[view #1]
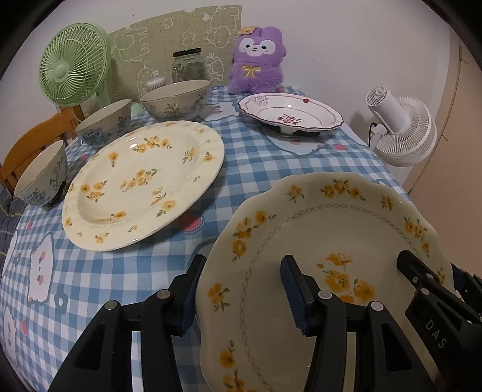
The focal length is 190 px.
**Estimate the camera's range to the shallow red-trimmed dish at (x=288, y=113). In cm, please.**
~31.0 centimetres.

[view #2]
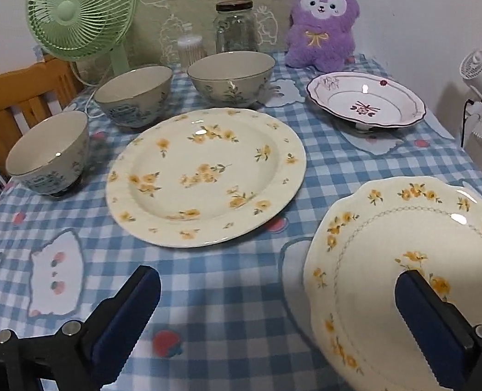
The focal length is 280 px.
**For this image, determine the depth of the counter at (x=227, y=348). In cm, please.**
~18.2 centimetres.

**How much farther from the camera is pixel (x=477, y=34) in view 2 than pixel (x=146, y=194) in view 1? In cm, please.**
30.1 centimetres.

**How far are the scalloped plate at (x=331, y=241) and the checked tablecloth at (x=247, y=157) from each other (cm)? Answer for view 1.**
~14.1 centimetres.

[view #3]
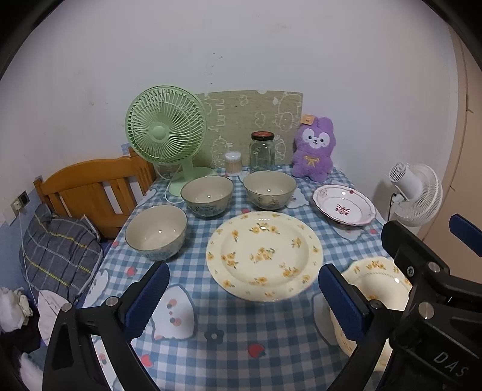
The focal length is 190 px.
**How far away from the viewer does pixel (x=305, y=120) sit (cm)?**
~54.2 centimetres.

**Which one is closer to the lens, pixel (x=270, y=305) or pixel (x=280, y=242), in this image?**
Pixel (x=270, y=305).

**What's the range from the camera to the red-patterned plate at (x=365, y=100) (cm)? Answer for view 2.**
~39.9 centimetres.

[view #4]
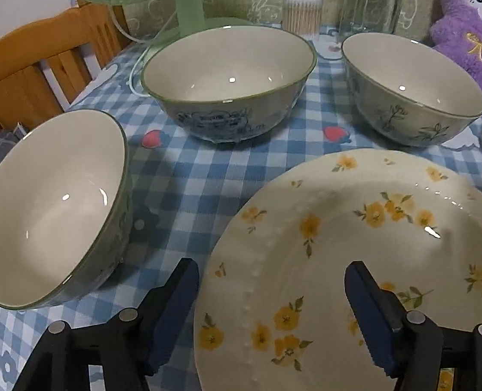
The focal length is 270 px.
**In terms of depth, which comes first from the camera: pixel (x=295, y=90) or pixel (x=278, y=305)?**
Pixel (x=278, y=305).

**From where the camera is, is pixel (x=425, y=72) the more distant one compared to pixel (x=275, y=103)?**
Yes.

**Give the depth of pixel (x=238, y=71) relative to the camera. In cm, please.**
~21.7 centimetres.

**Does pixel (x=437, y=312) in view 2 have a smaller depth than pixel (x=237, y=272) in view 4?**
Yes.

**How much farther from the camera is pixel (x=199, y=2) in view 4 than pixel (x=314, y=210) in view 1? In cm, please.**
11.8 centimetres.

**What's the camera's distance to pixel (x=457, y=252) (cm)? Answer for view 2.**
~19.5 centimetres.

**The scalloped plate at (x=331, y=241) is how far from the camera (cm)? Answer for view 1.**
~13.8 centimetres.

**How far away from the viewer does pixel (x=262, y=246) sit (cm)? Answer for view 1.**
~12.7 centimetres.

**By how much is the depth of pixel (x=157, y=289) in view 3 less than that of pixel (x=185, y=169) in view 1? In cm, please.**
10.0 centimetres.

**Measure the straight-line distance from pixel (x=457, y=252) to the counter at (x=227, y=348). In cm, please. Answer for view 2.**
~21.2 centimetres.

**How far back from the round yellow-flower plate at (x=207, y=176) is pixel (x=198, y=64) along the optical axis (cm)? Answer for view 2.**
~9.2 centimetres.

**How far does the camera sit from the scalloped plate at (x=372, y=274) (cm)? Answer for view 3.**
~26.4 centimetres.

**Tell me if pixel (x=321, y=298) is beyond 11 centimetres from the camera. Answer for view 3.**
Yes.

